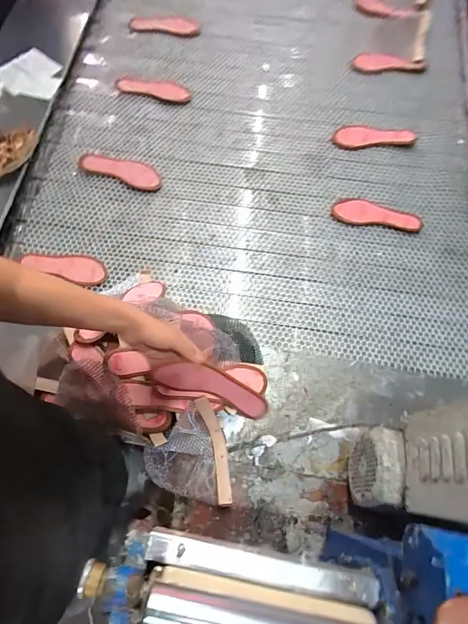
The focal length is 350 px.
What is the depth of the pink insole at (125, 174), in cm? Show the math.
Edge pixels: (78, 162), (161, 181)
Real size ~ 22.7 cm
Size in pixels = sqrt((161 - 78)**2 + (181 - 162)**2) = 85 px
Distance from the camera = focal length * real size / size in pixels = 350 * 22.7 / 85 = 93.5 cm
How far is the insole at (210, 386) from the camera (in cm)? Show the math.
Edge pixels: (153, 368), (268, 409)
Real size ~ 21.2 cm
Size in pixels = sqrt((268 - 153)**2 + (409 - 368)**2) = 122 px
Distance from the camera = focal length * real size / size in pixels = 350 * 21.2 / 122 = 60.8 cm
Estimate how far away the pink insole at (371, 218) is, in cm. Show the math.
Edge pixels: (330, 210), (422, 222)
Real size ~ 24.0 cm
Size in pixels = sqrt((422 - 330)**2 + (222 - 210)**2) = 93 px
Distance from the camera = focal length * real size / size in pixels = 350 * 24.0 / 93 = 90.3 cm
